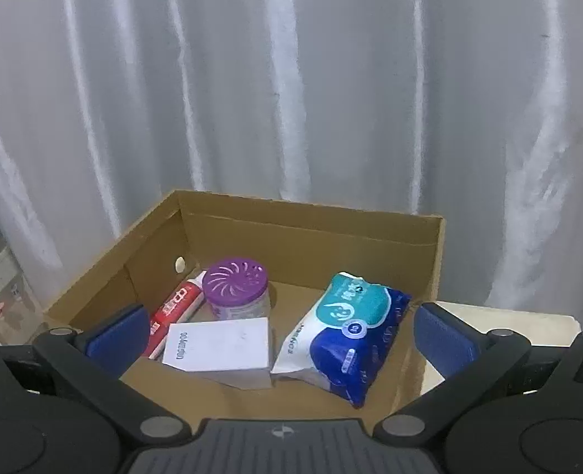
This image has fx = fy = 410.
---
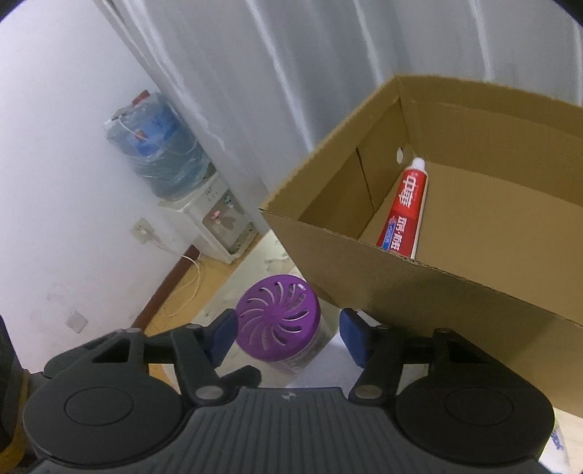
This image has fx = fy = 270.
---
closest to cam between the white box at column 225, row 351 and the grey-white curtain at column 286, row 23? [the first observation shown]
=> the white box
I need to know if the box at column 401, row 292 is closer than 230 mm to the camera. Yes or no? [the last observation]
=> yes
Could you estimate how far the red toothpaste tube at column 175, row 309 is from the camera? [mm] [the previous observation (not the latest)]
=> ~423 mm
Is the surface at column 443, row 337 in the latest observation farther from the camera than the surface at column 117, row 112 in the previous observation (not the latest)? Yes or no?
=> no
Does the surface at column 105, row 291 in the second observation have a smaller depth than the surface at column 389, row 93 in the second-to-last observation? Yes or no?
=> no
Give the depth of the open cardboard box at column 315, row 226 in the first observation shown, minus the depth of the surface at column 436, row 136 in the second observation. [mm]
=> 184 mm
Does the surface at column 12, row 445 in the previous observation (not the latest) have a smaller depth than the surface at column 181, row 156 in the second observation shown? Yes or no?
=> yes
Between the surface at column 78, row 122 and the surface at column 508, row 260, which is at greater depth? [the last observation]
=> the surface at column 78, row 122
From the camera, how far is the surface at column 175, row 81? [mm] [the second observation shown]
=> ~644 mm
